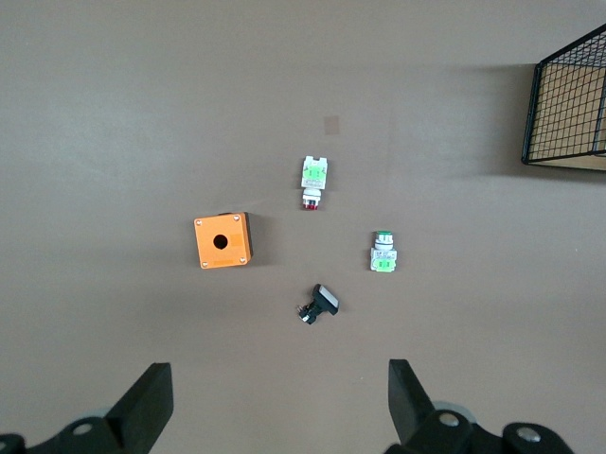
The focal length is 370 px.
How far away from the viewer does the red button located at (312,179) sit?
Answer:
570mm
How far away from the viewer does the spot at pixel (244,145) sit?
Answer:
592mm
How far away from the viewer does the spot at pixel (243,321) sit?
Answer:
626mm
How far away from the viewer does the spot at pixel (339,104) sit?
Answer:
583mm
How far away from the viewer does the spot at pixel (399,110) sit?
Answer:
583mm
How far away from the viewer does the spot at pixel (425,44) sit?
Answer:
571mm
